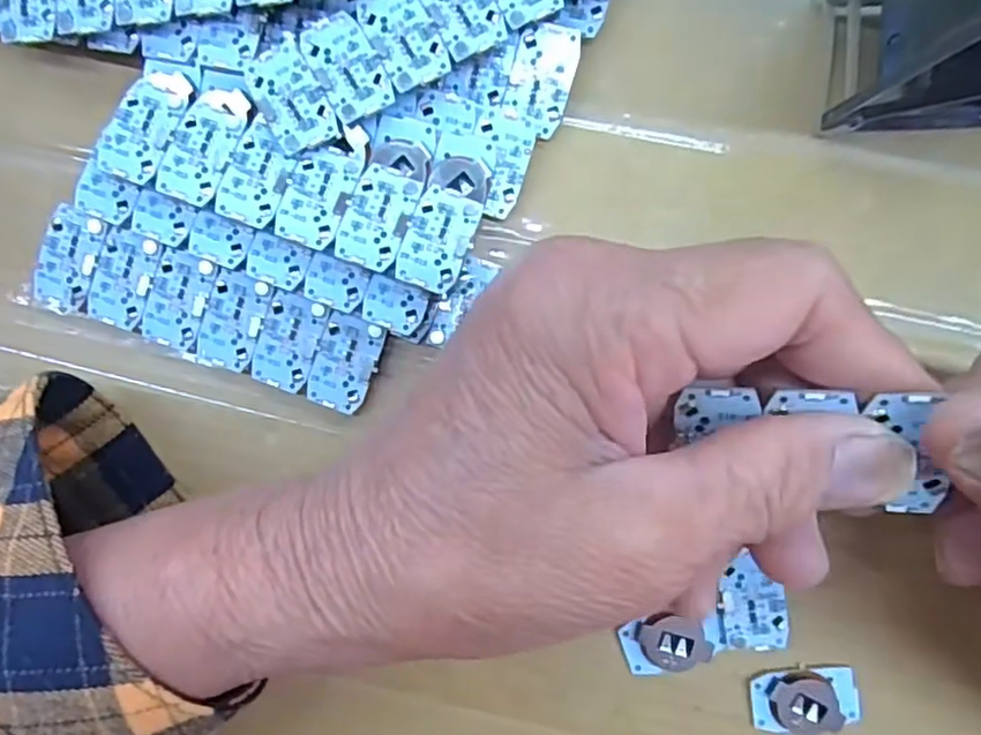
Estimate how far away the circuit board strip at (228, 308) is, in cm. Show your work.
Endpoints: (38, 250), (371, 378)
Physical size ≈ 10.9 cm
Size in pixels = √((371 − 38)² + (378 − 250)²) = 357 px
Focal length ≈ 700 px
Distance = focal length × physical size / size in pixels = 700 × 10.9 / 357 = 21.4 cm
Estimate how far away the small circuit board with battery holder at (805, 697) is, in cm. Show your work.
Endpoints: (749, 708), (861, 698)
Physical size ≈ 3.2 cm
Size in pixels = √((861 − 749)² + (708 − 698)²) = 112 px
Distance = focal length × physical size / size in pixels = 700 × 3.2 / 112 = 20.0 cm
